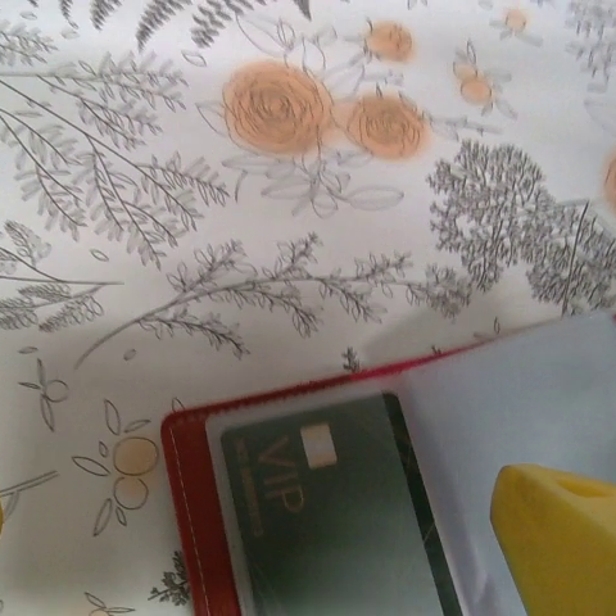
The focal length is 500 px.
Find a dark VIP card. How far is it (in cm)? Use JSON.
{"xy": [339, 538], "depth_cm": 13.6}
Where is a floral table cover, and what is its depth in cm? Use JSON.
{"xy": [108, 214], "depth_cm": 16.4}
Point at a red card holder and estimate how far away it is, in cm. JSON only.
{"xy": [185, 443], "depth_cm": 14.4}
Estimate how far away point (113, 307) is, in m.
0.156
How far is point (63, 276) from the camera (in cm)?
15.7
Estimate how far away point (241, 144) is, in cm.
17.7
